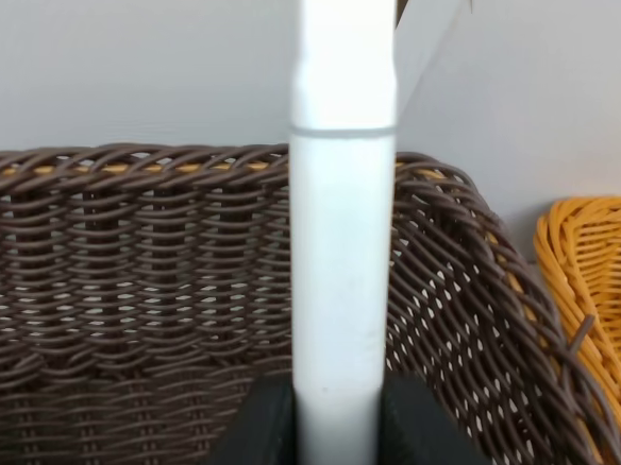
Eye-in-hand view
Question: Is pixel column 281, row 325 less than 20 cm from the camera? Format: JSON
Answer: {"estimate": false}

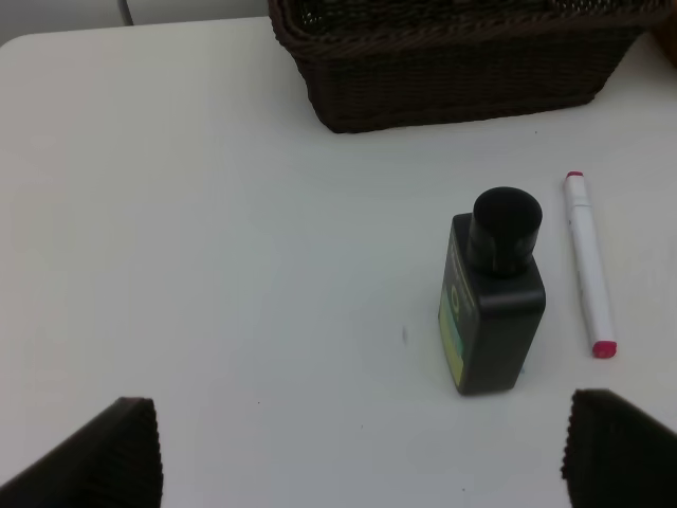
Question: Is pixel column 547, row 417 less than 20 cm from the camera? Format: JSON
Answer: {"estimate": false}

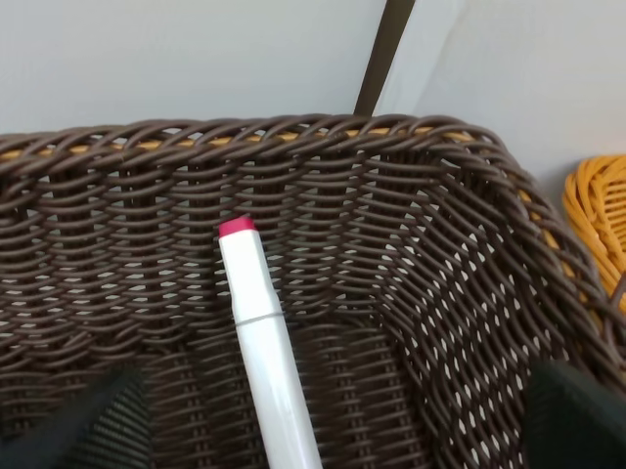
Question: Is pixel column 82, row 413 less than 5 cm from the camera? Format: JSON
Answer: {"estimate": false}

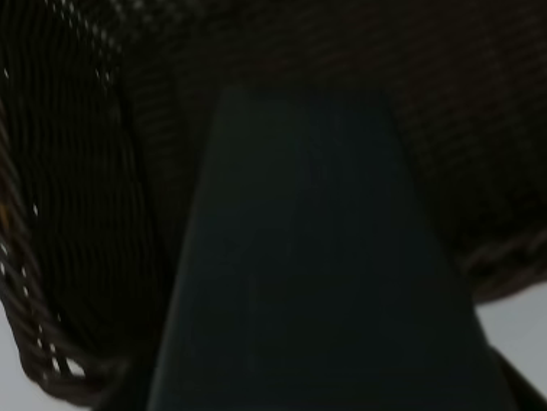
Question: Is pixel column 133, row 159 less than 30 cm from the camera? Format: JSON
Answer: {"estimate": false}

